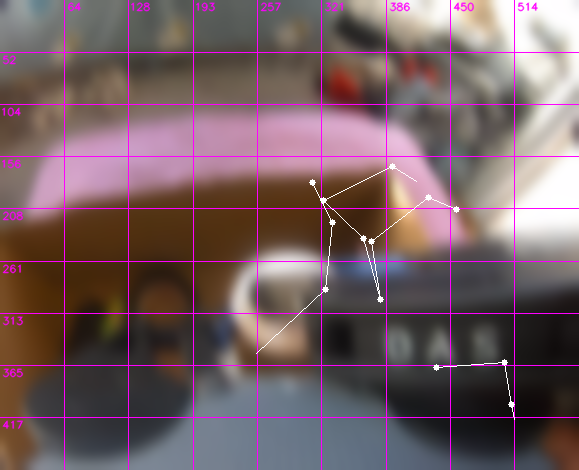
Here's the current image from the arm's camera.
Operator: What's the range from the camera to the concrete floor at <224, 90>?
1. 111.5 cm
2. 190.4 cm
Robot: 1
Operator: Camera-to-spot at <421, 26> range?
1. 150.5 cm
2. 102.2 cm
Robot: 2
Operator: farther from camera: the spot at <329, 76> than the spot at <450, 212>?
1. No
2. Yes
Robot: 2
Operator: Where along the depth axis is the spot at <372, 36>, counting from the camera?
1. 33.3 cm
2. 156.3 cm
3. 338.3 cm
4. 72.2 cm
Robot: 4
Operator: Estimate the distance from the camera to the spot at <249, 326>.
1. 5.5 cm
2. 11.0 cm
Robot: 2
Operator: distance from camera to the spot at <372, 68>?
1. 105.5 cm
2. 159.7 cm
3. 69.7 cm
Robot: 1
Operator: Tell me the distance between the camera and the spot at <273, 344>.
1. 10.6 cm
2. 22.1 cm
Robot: 1
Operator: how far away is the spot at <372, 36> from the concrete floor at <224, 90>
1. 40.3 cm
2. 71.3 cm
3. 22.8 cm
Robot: 2
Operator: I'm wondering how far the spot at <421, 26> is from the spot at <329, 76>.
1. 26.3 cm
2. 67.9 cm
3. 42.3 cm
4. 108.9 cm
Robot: 2
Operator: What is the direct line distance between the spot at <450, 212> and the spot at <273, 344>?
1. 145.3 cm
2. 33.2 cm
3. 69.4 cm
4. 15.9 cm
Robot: 2
